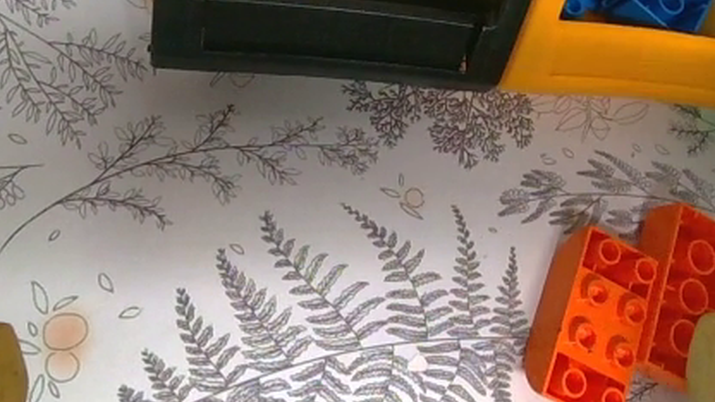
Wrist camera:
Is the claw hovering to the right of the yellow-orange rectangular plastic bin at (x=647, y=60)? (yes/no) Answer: no
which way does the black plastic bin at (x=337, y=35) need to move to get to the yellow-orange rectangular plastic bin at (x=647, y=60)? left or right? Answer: right
